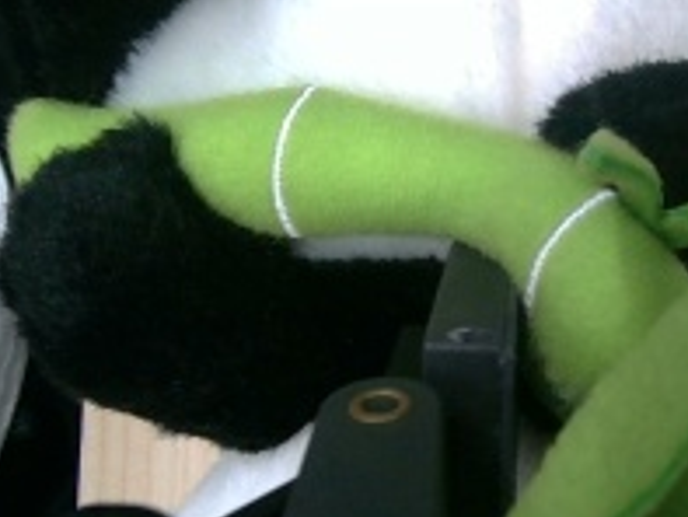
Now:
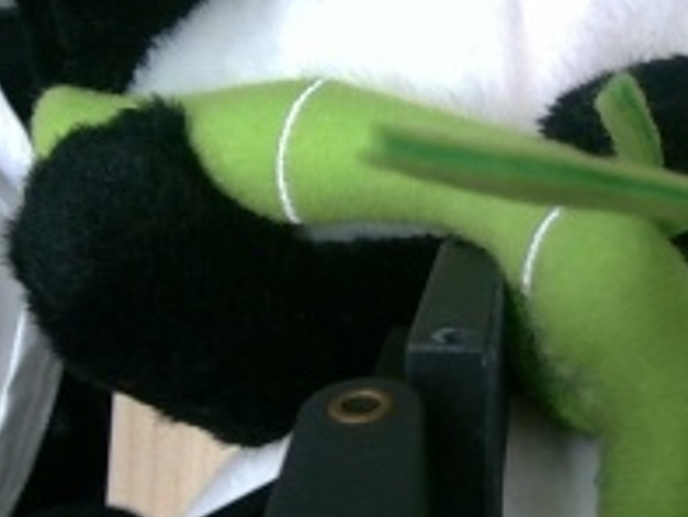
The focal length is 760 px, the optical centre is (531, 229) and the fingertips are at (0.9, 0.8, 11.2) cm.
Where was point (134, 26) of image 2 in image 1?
[112, 29]
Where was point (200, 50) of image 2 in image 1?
[184, 56]
